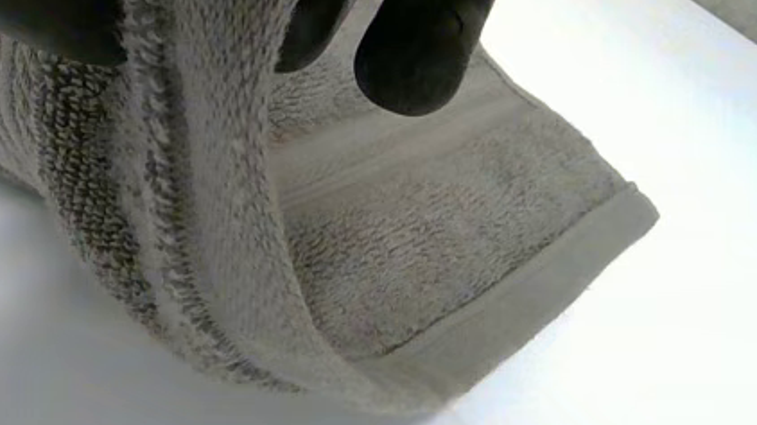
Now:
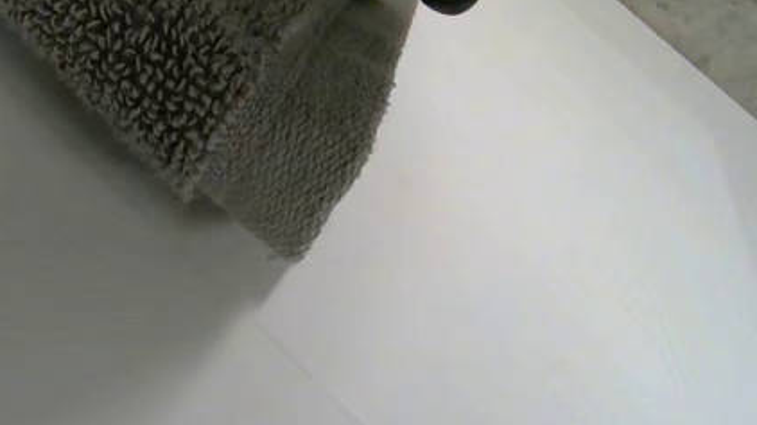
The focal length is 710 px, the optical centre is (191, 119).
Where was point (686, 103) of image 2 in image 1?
out of view
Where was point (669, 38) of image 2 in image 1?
out of view
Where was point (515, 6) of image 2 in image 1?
[665, 92]
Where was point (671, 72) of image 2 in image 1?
out of view
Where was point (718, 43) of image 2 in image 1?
out of view
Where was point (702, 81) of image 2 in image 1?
out of view
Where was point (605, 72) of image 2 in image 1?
out of view
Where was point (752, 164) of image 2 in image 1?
out of view
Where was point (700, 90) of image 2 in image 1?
out of view
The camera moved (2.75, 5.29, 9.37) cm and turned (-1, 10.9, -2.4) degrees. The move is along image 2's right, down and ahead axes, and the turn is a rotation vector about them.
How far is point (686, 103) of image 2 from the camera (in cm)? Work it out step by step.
Match in image 1: out of view, so can't triangulate
Depth by eye ≈ 47.3 cm
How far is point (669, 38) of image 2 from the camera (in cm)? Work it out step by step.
Match in image 1: out of view, so can't triangulate
Depth by eye ≈ 54.9 cm
